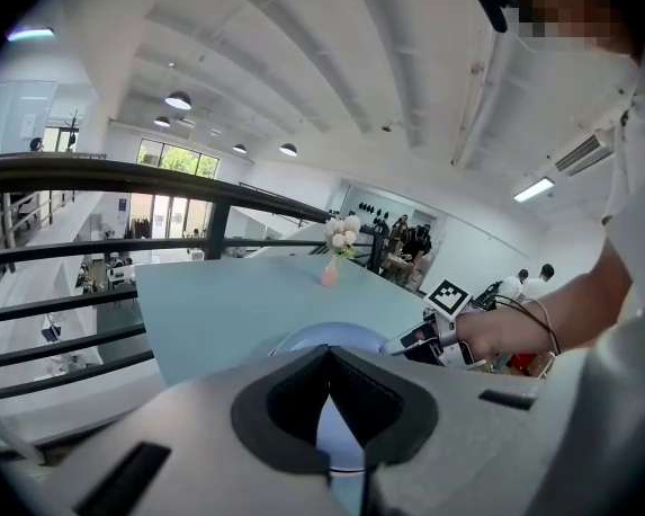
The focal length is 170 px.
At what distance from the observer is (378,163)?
4.218 meters

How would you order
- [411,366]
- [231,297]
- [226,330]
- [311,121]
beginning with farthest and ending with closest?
[311,121] → [231,297] → [226,330] → [411,366]

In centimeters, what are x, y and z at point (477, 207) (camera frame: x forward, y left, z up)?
(314.4, -373.2, 123.3)

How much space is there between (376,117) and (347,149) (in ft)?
4.505

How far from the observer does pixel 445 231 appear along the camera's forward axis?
12.071 ft

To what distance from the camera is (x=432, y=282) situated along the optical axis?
3877 mm

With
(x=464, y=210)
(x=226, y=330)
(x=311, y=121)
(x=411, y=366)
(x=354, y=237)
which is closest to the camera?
(x=411, y=366)

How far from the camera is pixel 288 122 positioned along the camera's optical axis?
14.977ft

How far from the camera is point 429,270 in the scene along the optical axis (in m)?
3.915

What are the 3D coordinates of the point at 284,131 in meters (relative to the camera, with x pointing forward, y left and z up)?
(4.980, 1.312, 4.349)

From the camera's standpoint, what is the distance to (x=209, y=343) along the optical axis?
0.840 feet

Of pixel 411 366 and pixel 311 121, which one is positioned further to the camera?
pixel 311 121

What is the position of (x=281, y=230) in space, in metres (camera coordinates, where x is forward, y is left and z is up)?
(5.197, 1.267, 0.869)

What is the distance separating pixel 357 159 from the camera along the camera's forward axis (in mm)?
4467

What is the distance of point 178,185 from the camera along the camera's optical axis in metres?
0.396

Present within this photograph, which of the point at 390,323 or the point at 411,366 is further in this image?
the point at 390,323

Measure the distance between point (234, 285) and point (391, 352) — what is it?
426mm

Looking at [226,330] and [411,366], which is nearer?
[411,366]

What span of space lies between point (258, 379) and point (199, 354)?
0.268 metres

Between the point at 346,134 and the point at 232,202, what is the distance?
17.671 feet

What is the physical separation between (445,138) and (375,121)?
1692 mm

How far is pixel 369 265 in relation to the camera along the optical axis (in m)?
1.761

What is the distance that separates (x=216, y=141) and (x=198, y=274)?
6.844 m
